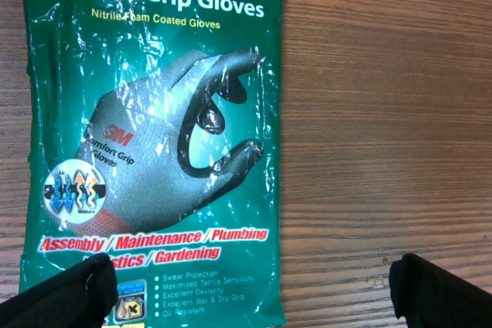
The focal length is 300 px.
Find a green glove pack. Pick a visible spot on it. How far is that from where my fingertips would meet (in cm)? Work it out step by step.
Where the fingertips would meet: at (254, 269), depth ~ 9.5 cm
Green glove pack: at (154, 71), depth ~ 15.3 cm
Forward = object depth - fingertip depth = 15.3 - 9.5 = 5.8 cm
Right of the fingertips ~ -5.3 cm
Down from the fingertips ~ -8.2 cm
Straight-line distance = sqrt(forward**2 + right**2 + down**2) = sqrt(5.8**2 + (-5.3)**2 + (-8.2)**2) = 11.4 cm
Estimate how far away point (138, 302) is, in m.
0.150
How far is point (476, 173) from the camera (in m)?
0.226
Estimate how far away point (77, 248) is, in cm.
14.4
